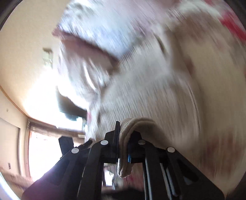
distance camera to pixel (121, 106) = 34.8 cm.
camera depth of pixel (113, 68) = 42.5 cm.
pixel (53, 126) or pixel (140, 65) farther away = Pixel (53, 126).
